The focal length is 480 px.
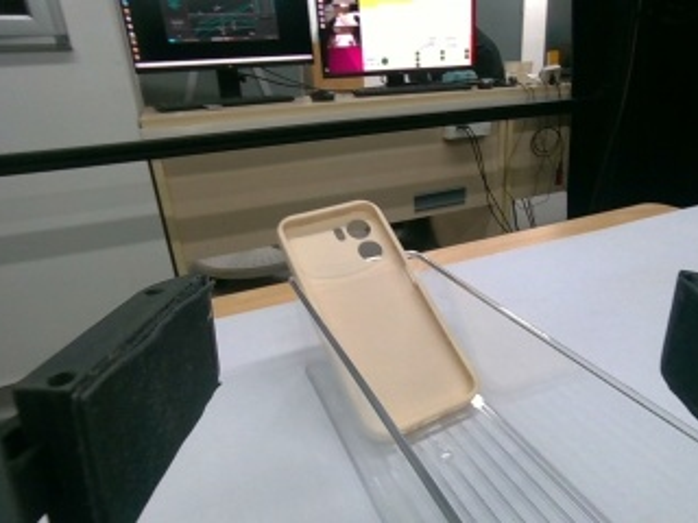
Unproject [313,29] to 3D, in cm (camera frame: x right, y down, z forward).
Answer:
(-12.8, -84.6, 173.0)

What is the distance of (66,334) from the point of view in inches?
55.88

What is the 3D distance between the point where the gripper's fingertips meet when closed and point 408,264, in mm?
228

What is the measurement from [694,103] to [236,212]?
4.756ft

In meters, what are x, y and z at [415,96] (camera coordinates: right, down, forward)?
(0.224, -0.551, 1.567)

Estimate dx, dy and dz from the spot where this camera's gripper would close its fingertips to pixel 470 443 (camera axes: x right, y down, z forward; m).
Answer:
(0.051, 0.097, 0.154)

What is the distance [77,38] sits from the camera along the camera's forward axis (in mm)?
1181

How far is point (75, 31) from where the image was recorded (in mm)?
1174

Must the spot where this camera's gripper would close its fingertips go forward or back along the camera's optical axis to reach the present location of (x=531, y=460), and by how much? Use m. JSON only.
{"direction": "forward", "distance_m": 0.138}

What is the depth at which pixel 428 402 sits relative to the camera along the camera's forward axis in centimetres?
28.8

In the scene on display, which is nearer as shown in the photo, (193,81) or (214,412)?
(214,412)

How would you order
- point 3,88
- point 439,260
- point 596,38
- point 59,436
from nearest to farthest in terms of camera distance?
point 59,436 → point 439,260 → point 3,88 → point 596,38

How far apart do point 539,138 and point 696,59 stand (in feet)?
1.78

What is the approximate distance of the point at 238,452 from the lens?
0.931 feet

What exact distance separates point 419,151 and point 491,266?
1.17 m

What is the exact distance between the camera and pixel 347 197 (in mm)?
1588

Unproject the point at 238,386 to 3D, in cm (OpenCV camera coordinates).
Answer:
(-7.7, 8.9, 34.3)

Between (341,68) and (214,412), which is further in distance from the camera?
(341,68)

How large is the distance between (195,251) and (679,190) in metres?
1.58

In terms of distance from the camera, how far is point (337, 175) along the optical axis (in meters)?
1.54

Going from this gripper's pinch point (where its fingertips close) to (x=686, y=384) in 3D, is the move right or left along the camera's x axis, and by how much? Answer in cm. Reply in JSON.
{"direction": "right", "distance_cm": 4.2}

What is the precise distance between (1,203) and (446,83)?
1.51 meters

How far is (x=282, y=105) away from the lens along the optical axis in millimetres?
1465

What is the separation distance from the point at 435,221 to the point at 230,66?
110.3 cm

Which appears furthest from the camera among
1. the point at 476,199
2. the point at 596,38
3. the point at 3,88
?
the point at 476,199

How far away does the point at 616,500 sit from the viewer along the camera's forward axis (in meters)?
0.22

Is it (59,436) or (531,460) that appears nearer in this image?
(59,436)
